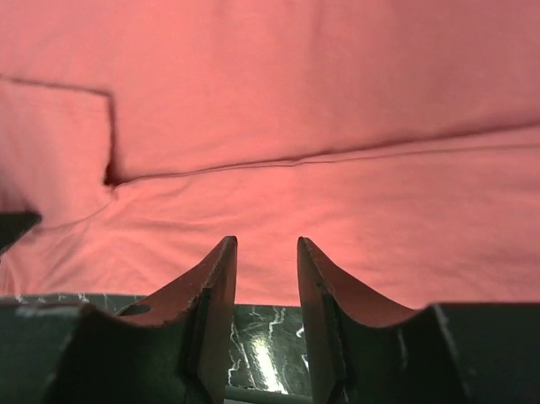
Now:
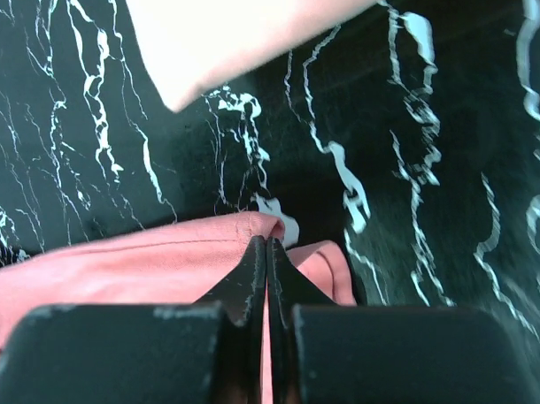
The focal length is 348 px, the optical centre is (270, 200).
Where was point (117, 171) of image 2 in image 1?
out of view
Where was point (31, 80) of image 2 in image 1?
out of view
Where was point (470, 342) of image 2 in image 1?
on the gripper
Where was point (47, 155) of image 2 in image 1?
out of view
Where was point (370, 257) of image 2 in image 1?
out of view
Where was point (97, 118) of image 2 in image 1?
out of view
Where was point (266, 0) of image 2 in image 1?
out of view
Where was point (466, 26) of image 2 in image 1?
out of view
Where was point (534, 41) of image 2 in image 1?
out of view
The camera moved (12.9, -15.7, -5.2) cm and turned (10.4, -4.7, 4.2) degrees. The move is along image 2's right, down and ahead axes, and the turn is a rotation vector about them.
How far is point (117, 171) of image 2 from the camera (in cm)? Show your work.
In image 1: out of view, so can't triangulate
Estimated depth ≈ 28.1 cm
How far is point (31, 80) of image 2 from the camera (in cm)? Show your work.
In image 1: out of view, so can't triangulate
Estimated depth ≈ 31.1 cm
